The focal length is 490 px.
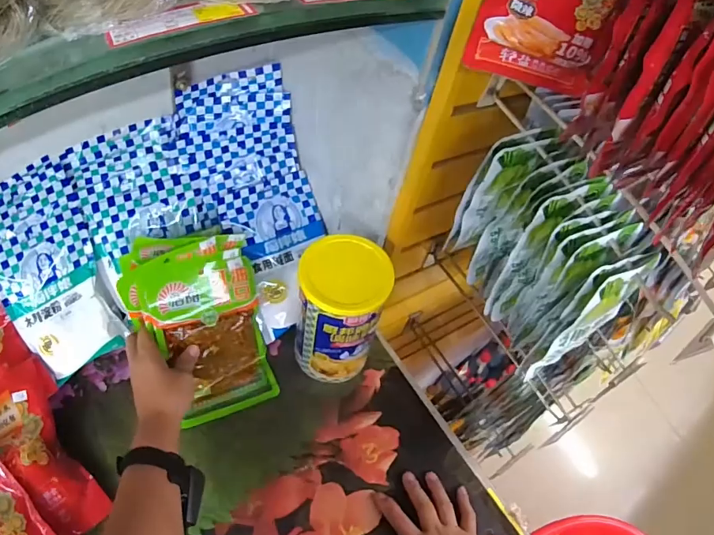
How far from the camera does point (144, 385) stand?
49.3cm

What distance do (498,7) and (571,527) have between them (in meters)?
0.94

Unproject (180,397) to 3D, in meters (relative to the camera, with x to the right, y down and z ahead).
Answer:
(-0.199, 0.144, 0.508)

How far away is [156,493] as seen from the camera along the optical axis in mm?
389

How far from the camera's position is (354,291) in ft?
1.68

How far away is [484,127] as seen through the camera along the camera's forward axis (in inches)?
18.61

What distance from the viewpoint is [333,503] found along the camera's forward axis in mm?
541

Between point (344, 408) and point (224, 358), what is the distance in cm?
17.1

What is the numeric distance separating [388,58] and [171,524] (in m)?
0.49

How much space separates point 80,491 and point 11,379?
0.576 ft

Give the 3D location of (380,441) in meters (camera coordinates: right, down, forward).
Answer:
(0.030, 0.225, 0.603)

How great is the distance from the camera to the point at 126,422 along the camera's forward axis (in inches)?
22.69

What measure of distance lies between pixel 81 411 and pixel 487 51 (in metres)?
0.64

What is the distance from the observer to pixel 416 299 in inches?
31.34

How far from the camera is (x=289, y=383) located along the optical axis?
632 millimetres

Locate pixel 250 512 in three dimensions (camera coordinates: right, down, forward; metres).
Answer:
(-0.129, 0.292, 0.518)

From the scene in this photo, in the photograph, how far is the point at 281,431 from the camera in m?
0.58

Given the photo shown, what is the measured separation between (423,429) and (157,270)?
39.8cm
